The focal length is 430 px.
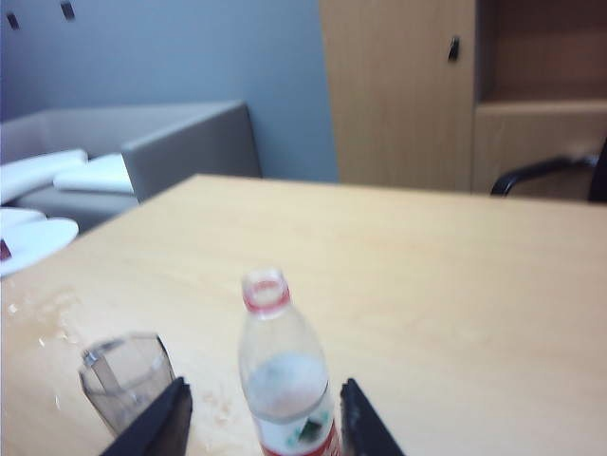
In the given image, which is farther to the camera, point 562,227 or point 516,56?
point 516,56

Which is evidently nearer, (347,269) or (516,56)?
(347,269)

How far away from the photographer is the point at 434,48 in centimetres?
135.6

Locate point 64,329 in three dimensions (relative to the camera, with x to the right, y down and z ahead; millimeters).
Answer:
(-375, 157, 666)

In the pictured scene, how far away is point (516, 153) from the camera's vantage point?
1472mm

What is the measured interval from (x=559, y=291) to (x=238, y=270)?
19.32 inches

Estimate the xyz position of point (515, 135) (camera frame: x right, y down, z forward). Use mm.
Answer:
(690, -304, 1448)

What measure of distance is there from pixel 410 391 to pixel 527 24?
1.498m

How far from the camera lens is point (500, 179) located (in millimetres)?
1398

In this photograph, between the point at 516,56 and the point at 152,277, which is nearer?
the point at 152,277

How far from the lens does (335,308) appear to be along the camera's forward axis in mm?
618

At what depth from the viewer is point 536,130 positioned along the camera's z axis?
1419 millimetres

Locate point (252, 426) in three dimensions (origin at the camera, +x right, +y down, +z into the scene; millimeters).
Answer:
(-59, 210, 456)

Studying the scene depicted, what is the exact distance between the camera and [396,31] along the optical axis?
1.378 metres

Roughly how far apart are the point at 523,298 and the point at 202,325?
446 mm

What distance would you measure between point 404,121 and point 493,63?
1.303 feet

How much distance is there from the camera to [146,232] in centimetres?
95.3

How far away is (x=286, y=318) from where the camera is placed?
288mm

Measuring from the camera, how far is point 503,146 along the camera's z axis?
1.479 meters

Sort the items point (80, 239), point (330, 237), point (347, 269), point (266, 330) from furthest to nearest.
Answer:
point (80, 239), point (330, 237), point (347, 269), point (266, 330)

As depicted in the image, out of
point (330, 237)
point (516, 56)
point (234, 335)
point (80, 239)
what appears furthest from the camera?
point (516, 56)

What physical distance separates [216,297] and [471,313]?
1.243 ft

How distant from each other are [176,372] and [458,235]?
0.507 meters
